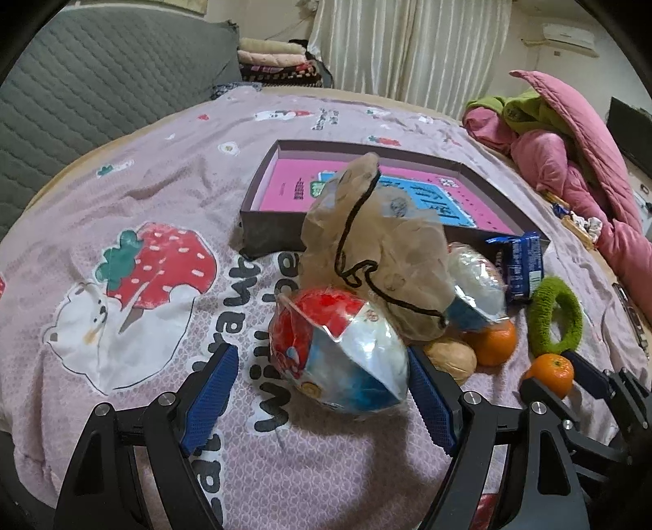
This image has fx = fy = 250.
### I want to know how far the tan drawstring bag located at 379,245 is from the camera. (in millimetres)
About 104 millimetres.

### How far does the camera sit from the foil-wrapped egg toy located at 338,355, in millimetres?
About 86 millimetres.

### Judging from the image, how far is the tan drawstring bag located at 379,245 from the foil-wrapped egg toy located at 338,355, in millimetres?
About 49 millimetres.

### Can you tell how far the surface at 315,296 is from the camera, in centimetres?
About 10.1 centimetres.

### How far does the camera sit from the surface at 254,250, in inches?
About 7.0 inches.

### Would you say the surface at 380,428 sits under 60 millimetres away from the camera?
No.

